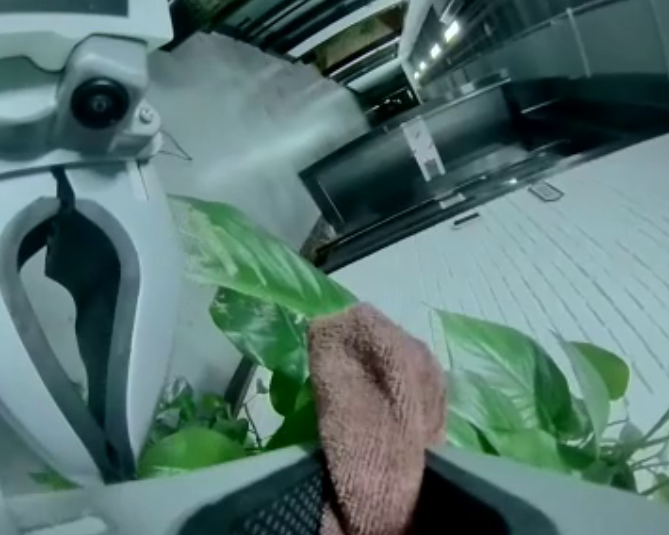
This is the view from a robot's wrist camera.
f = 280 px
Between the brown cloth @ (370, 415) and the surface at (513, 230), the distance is 53 inches.
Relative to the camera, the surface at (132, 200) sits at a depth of 4 inches.
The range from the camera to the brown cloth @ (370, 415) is 3 inches.
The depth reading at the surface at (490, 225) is 51 inches.
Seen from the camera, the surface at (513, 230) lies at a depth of 45 inches.
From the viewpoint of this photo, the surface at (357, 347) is 4 inches away.
